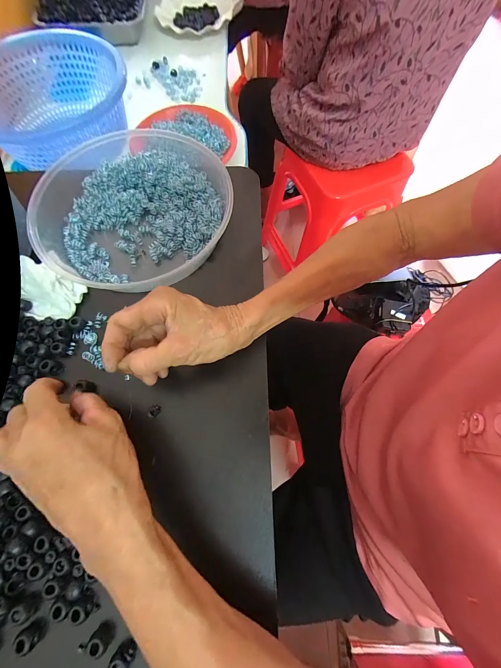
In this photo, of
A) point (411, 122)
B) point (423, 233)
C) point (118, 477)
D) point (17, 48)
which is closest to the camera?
point (118, 477)

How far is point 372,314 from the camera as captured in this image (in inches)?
28.35

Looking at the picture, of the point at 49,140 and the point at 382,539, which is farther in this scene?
the point at 49,140

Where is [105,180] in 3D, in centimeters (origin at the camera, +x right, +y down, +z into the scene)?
(-18.8, -19.8, 35.2)

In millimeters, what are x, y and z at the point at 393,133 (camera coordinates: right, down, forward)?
(344, -480, 655)

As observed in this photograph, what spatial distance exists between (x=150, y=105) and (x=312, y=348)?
2.233 feet

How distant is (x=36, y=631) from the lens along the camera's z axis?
21.5 centimetres

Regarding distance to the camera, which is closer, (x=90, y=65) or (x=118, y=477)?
(x=118, y=477)

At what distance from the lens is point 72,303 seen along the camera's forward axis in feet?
0.991

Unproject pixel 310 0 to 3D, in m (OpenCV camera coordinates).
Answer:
(0.104, -0.577, 0.472)

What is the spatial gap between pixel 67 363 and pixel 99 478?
17.0 cm

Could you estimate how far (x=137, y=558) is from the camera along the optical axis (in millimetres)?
168

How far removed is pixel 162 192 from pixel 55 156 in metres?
0.264

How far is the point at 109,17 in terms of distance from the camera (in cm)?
63.2

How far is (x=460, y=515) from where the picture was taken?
17.7 centimetres

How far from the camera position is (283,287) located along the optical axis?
0.264 m

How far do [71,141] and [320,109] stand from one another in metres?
0.517

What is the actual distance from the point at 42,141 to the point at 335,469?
0.707 m

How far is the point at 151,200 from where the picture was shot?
1.144ft

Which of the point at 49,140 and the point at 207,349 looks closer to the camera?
the point at 207,349

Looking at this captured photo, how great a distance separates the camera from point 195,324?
227 millimetres

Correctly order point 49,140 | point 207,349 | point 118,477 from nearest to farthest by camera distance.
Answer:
point 118,477
point 207,349
point 49,140

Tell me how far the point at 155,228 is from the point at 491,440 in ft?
1.218
